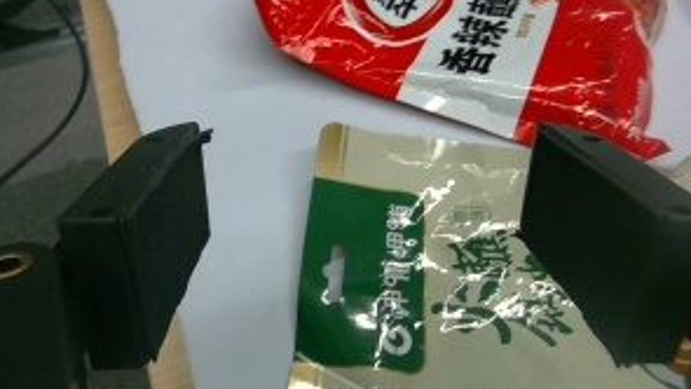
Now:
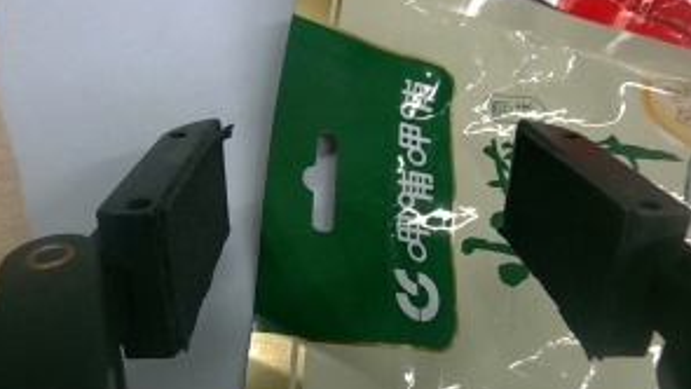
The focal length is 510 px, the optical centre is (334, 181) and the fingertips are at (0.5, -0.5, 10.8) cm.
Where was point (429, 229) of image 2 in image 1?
[408, 298]
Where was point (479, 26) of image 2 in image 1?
[441, 165]
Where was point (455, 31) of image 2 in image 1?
[424, 170]
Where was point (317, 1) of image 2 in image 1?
[328, 167]
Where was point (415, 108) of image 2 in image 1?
[398, 222]
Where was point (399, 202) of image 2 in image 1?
[385, 282]
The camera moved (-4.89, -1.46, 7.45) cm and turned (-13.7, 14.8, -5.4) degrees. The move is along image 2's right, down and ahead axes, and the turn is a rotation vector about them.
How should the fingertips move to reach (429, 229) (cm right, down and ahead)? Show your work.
Match in image 1: (408, 298)
Lens distortion: small
Corrected for the turn = (408, 298) rotated by (13.7, -14.8, 5.4) degrees = (270, 174)
Shift in x = 270 − 429 = -159 px
Pixels from centre = 270 − 334 = -64 px
Depth = (focal length × move right − pixels from centre × move ahead) / shift = (510 × (-4.89) − (-64) × 7.45) / (-159) = (-2493.9 − (-476.8)) / (-159) = -2017.1 / (-159) = 12.7 cm
Right of the camera = (x − centre x) × depth / focal length = (429 − 334) × 12.7 / 510 = 2.4 cm
Down from the camera = (y − centre y) × depth / focal length = (229 − 181) × 12.7 / 510 = 1.2 cm
Offset = (right, down, depth) − fingertips = (2.4, 1.2, 12.7) − (0.5, -0.5, 10.8) = (1.9, 1.7, 1.9) cm
Between the fingers? no
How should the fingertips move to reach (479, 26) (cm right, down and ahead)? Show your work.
Match in image 1: (441, 165)
Lens distortion: small
Corrected for the turn = (441, 165) rotated by (13.7, -14.8, 5.4) degrees = (316, 45)
Shift in x = 316 − 479 = -163 px
Pixels from centre = 316 − 334 = -18 px
Depth = (focal length × move right − pixels from centre × move ahead) / shift = (510 × (-4.89) − (-18) × 7.45) / (-163) = (-2493.9 − (-134.1)) / (-163) = -2359.8 / (-163) = 14.5 cm
Right of the camera = (x − centre x) × depth / focal length = (479 − 334) × 14.5 / 510 = 4.1 cm
Down from the camera = (y − centre y) × depth / focal length = (26 − 181) × 14.5 / 510 = -4.4 cm
Offset = (right, down, depth) − fingertips = (4.1, -4.4, 14.5) − (0.5, -0.5, 10.8) = (3.6, -3.9, 3.7) cm
Between the fingers? no
